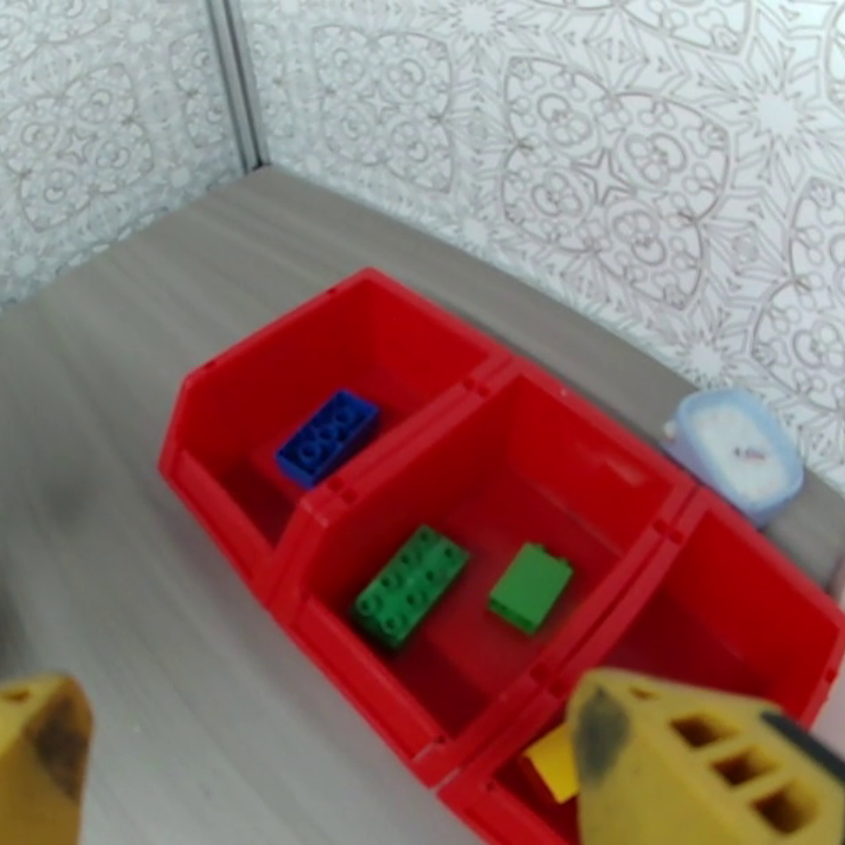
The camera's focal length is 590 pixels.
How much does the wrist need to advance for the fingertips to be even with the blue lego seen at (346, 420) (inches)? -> 10.5 inches
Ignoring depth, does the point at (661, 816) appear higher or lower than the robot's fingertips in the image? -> lower
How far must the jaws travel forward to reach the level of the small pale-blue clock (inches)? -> 8.1 inches
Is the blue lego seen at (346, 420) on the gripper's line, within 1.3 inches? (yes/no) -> no
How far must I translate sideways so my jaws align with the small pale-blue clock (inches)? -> 9.4 inches to the right
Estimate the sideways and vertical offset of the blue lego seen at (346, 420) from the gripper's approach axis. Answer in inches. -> 0.2 inches to the right, then 3.1 inches down
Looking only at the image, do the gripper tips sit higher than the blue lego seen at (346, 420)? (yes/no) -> no
